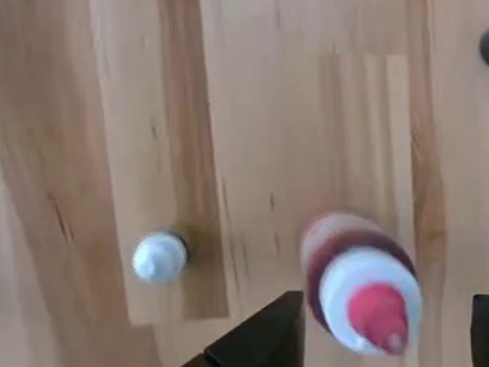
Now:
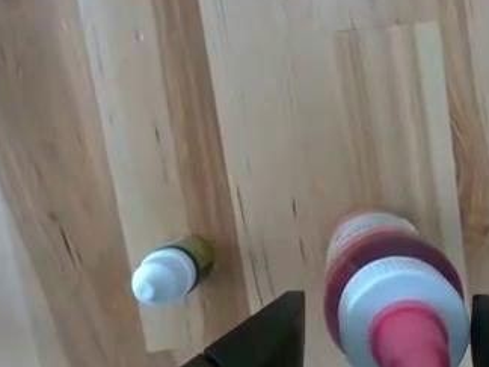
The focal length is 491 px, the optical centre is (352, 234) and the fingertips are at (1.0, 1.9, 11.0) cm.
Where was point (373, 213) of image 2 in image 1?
[342, 214]
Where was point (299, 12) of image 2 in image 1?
[289, 36]
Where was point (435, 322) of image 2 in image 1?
[404, 298]
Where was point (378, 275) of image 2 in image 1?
[351, 265]
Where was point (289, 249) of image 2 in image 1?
[265, 239]
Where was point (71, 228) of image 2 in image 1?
[67, 210]
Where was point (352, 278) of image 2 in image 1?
[328, 266]
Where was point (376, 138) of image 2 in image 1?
[348, 149]
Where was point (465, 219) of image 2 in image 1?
[418, 224]
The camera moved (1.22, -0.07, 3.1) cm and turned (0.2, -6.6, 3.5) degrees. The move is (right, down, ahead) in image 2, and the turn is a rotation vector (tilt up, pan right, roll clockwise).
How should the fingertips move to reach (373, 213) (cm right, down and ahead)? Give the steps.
Same point in image 1: (342, 214)
Lens distortion: small
With the camera's turn undone = (342, 214) rotated by (-0.2, 6.6, -3.5) degrees = (398, 215)
Disparity in x = 398 - 373 = 25 px
Pixels from centre = 398 - 352 = 46 px
Depth = (focal length * move right - pixels from centre * move ahead) / disparity = (491 * 1.22 - 46 * 3.1) / 25 = (599.02 - 142.6) / 25 = 456.42 / 25 = 18.3 cm
Right of the camera = (x - centre x) * depth / focal length = (373 - 352) * 18.3 / 491 = 0.8 cm
Down from the camera = (y - centre y) * depth / focal length = (213 - 234) * 18.3 / 491 = -0.8 cm
From the fingertips = (right, down, depth) - fingertips = (0.8, -0.8, 18.3) - (1.0, 1.9, 11.0) = (-0.2, -2.7, 7.3) cm
Between the fingers? no
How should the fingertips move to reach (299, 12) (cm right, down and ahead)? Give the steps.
Same point in image 1: (289, 36)
Lens distortion: small
With the camera's turn undone = (289, 36) rotated by (-0.2, 6.6, -3.5) degrees = (334, 42)
Disparity in x = 334 - 299 = 35 px
Pixels from centre = 334 - 352 = -18 px
Depth = (focal length * move right - pixels from centre * move ahead) / disparity = (491 * 1.22 - (-18) * 3.1) / 35 = (599.02 - (-55.8)) / 35 = 654.82 / 35 = 18.7 cm
Right of the camera = (x - centre x) * depth / focal length = (299 - 352) * 18.7 / 491 = -2.0 cm
Down from the camera = (y - centre y) * depth / focal length = (12 - 234) * 18.7 / 491 = -8.5 cm
From the fingertips = (right, down, depth) - fingertips = (-2.0, -8.5, 18.7) - (1.0, 1.9, 11.0) = (-3.0, -10.4, 7.7) cm
Between the fingers? no
